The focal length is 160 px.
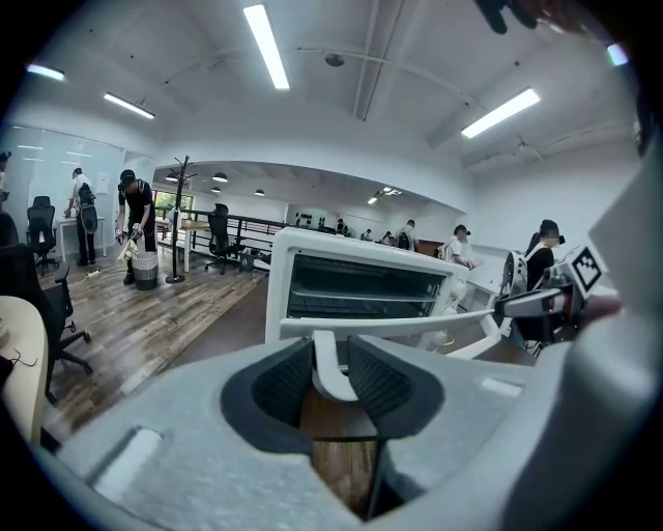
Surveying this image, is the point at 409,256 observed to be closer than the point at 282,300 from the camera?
No

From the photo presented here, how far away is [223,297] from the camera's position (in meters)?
1.772

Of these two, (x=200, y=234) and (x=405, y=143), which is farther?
(x=200, y=234)

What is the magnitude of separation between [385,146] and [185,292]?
4.065 metres

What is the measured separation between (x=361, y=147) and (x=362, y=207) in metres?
2.088

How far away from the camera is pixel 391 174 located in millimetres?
2669

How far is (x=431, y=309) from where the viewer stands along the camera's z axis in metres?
0.310

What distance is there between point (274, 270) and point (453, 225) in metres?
4.457

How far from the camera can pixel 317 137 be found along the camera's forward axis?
2.523 metres

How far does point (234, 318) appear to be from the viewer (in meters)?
0.386

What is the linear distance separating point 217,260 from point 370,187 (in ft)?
14.633

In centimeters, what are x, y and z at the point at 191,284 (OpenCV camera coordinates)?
(-196.1, 32.5, 176.2)

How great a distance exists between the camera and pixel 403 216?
4.454m

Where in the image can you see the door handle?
(327, 363)

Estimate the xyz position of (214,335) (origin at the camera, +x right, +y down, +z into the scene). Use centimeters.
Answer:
(-27.5, 17.7, 30.3)

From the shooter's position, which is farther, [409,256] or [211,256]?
[211,256]

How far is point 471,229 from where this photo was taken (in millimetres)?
2723

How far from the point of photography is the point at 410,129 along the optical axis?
7.782ft
